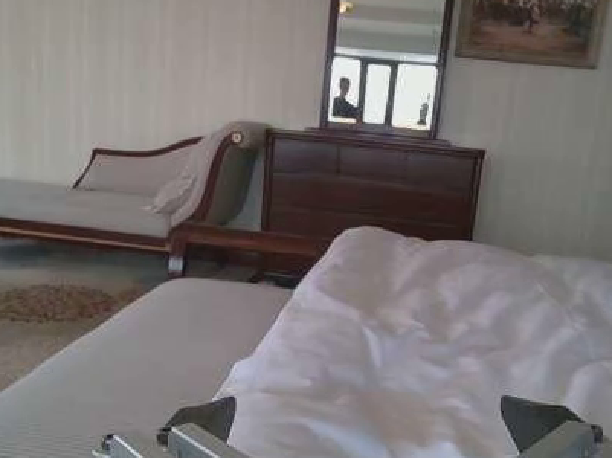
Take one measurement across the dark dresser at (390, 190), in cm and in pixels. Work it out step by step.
Physical span ≈ 112.7 cm
Edge pixels: (264, 177), (477, 200)
Span in pixels = sqrt((477 - 264)^2 + (200 - 177)^2) = 214 px
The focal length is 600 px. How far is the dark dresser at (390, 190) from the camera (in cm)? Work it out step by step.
Depth = focal length * physical span / span in pixels = 600 * 112.7 / 214 = 316.0 cm
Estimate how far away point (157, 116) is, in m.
3.656
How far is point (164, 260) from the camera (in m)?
3.574
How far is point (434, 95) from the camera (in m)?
3.456
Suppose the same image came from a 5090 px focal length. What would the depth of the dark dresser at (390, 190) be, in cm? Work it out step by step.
Depth = focal length * physical span / span in pixels = 5090 * 112.7 / 214 = 2680.6 cm
